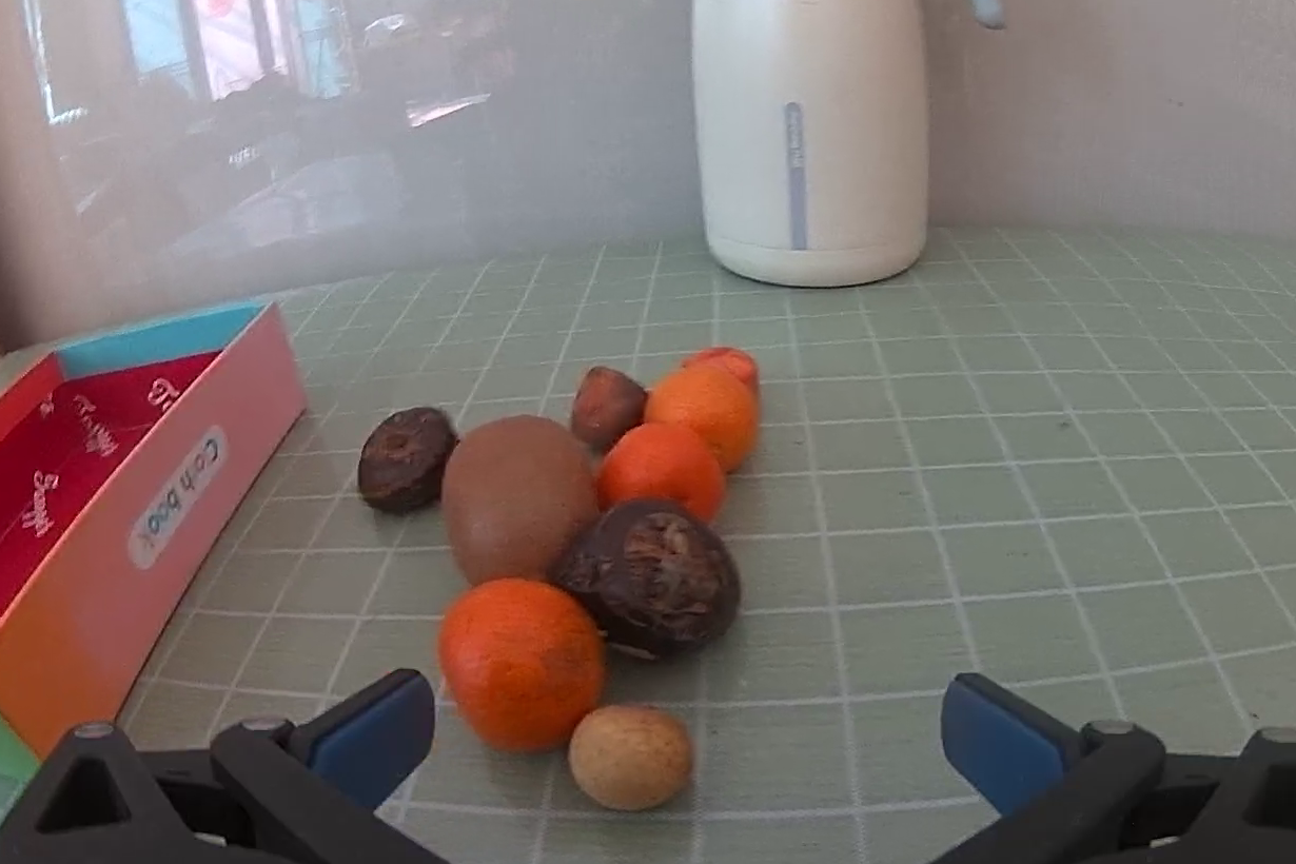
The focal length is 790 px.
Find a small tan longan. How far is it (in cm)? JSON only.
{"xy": [630, 760], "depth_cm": 16.2}
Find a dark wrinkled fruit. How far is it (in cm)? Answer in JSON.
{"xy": [647, 569], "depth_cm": 19.3}
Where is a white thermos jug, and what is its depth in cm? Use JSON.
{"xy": [805, 3], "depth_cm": 32.5}
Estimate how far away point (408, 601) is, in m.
0.240
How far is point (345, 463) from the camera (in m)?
0.311
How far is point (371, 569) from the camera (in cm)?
25.4
